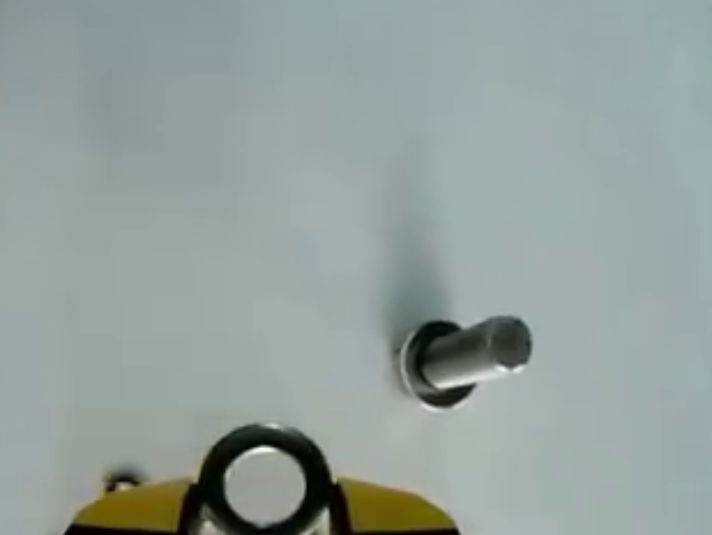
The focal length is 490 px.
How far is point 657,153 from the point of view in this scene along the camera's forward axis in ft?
1.001

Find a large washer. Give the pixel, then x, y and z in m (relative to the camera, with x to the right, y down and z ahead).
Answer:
(266,485), at (-0.032, 0.086, 0.178)

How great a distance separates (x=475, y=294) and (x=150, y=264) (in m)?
0.147

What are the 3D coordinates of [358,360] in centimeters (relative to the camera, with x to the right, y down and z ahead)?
(0.2, 3.9, 20.3)

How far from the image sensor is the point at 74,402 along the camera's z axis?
167 millimetres

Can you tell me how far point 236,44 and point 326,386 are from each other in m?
0.180

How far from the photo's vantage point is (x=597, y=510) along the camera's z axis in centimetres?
21.3

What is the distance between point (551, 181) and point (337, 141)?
126 mm

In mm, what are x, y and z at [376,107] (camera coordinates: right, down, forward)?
(13, -83, 246)

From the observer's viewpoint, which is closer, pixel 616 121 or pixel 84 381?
pixel 84 381

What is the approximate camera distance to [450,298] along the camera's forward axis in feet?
0.731

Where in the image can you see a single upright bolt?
(468, 356)

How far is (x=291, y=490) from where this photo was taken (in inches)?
7.09

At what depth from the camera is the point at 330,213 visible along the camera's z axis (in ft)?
0.722

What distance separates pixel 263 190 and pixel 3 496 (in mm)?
178

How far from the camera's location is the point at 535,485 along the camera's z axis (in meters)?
0.208

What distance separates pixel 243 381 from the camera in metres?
0.188

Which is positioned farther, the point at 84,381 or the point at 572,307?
the point at 572,307

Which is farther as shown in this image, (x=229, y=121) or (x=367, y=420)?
(x=229, y=121)
